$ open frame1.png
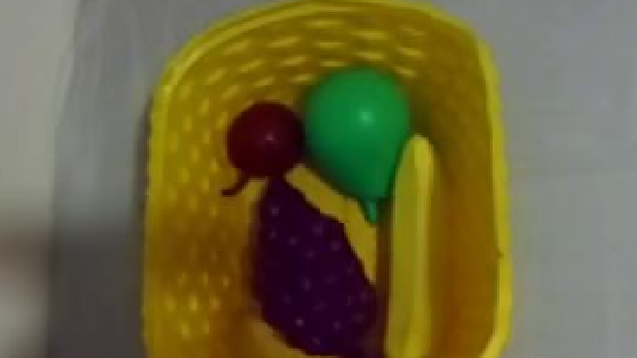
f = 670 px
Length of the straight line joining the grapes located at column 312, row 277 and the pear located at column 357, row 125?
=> ~95 millimeters.
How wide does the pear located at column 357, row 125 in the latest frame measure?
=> ~64 millimeters.
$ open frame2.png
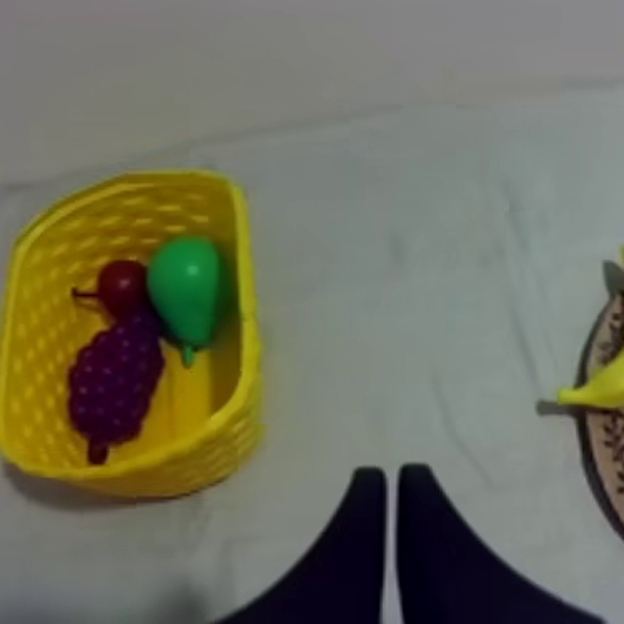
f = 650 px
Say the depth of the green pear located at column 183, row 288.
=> ~475 millimeters.
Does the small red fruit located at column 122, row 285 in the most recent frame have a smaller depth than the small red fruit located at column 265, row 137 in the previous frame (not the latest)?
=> No.
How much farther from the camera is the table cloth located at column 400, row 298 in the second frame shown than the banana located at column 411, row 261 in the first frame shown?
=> 158 millimeters.
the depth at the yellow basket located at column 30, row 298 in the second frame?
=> ~445 millimeters.
